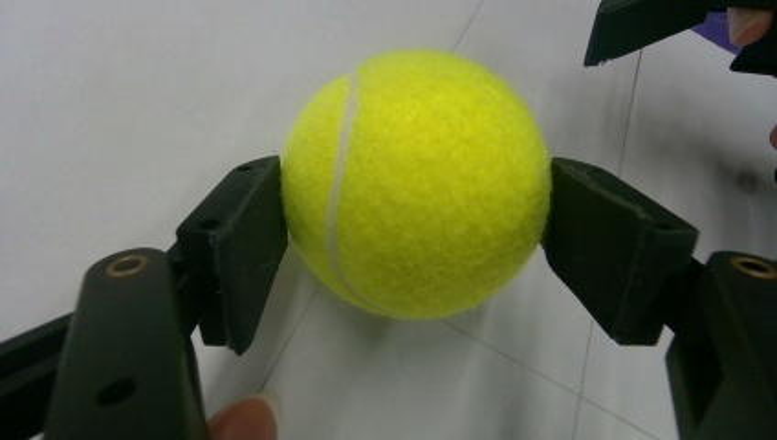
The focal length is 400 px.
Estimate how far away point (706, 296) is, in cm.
6.6
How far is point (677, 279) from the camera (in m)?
0.074
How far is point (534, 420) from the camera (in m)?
0.124
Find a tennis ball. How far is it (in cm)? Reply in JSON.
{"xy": [416, 162], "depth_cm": 8.0}
